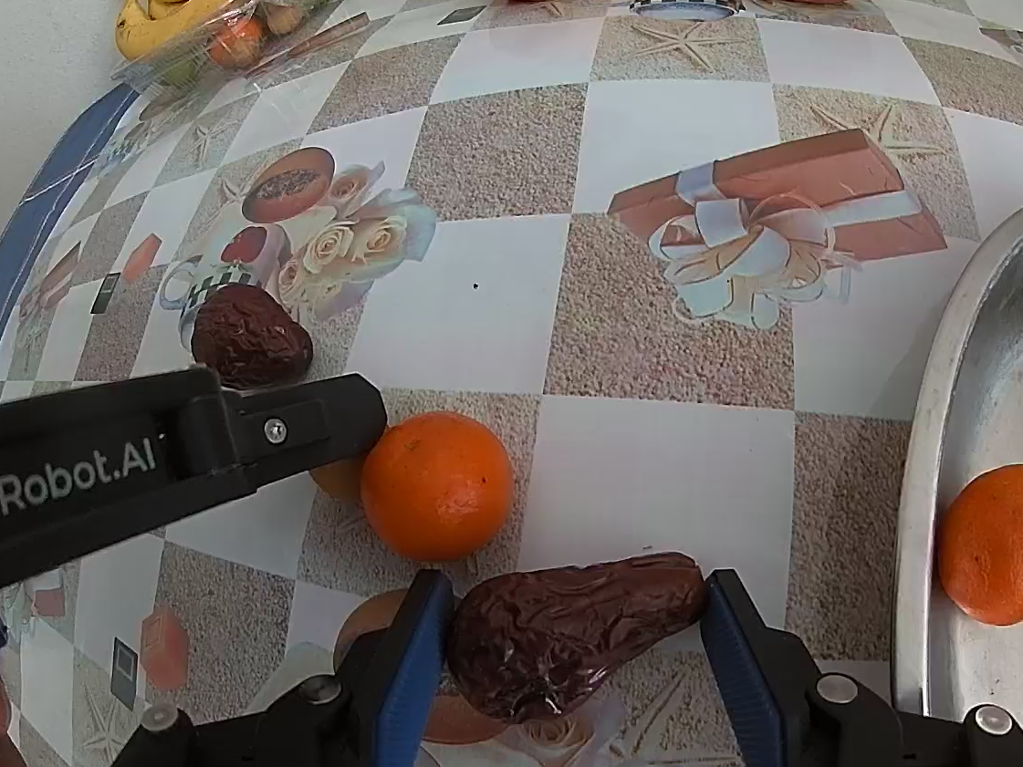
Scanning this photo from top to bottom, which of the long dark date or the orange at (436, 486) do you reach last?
the long dark date

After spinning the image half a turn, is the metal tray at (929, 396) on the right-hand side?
no

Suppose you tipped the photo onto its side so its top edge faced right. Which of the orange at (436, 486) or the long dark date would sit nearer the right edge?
the orange

